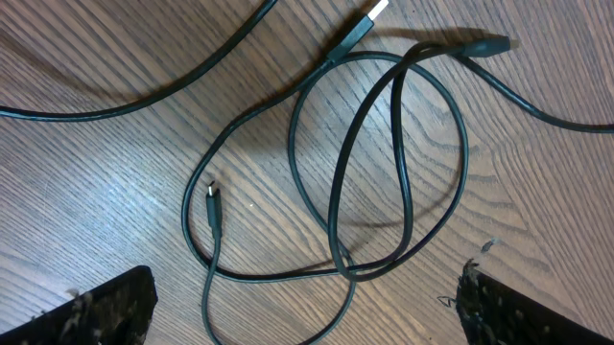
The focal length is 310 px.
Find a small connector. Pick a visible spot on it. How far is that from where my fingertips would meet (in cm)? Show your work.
Where the fingertips would meet: pixel (305, 283), depth ~ 9.5 cm
Small connector: pixel (214, 197), depth ~ 20.1 cm
Forward = object depth - fingertip depth = 20.1 - 9.5 = 10.6 cm
Right of the fingertips ~ -6.0 cm
Down from the fingertips ~ -1.8 cm
Distance = sqrt(forward**2 + right**2 + down**2) = sqrt(10.6**2 + (-6.0)**2 + (-1.8)**2) = 12.3 cm
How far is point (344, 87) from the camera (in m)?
0.19
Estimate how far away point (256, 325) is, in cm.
25.6
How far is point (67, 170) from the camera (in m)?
0.19
